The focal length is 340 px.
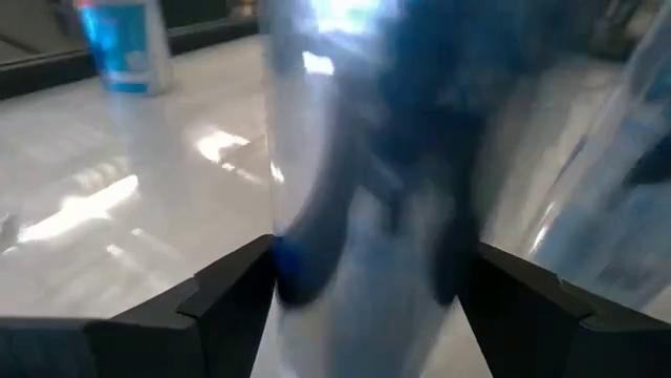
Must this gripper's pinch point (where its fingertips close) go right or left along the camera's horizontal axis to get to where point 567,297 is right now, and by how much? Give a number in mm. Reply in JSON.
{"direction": "right", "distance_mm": 35}

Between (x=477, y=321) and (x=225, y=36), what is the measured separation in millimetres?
426

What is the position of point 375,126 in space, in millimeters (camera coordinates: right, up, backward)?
(7, 12, -64)

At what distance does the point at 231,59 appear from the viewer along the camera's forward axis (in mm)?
357

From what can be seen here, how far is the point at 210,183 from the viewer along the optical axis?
0.628ft

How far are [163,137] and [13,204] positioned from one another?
0.085 meters

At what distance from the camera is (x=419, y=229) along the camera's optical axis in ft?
0.244

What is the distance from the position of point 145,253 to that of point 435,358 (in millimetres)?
128

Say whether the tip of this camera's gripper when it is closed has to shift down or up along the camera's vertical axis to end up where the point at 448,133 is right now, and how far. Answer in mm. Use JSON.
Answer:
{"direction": "up", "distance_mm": 30}

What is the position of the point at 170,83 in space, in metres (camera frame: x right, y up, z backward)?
(-0.139, 0.090, -0.280)

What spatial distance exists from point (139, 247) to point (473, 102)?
0.150 metres

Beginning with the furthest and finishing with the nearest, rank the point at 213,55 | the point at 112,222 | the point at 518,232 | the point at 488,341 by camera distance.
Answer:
the point at 213,55 > the point at 518,232 > the point at 112,222 > the point at 488,341

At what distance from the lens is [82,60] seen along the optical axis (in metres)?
0.285

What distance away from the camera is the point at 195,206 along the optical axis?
0.575 feet

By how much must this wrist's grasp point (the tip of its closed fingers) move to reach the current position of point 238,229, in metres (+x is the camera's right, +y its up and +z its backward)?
(-0.059, 0.001, -0.056)

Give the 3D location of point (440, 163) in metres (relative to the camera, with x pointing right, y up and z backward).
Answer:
(0.020, 0.006, -0.067)

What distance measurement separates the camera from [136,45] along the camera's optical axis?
0.245 meters

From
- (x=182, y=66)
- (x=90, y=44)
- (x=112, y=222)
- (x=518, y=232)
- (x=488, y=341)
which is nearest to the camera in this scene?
(x=488, y=341)

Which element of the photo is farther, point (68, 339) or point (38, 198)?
point (38, 198)

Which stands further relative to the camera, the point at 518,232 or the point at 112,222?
the point at 518,232

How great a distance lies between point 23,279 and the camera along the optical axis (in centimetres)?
13.3

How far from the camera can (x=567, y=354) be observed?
0.197 ft

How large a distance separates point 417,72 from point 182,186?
16.3 centimetres

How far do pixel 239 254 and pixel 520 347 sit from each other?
6.9 centimetres

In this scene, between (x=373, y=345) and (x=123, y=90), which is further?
(x=123, y=90)

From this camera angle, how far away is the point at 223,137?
0.762ft

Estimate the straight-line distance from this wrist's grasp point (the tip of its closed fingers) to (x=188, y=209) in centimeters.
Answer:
10.8
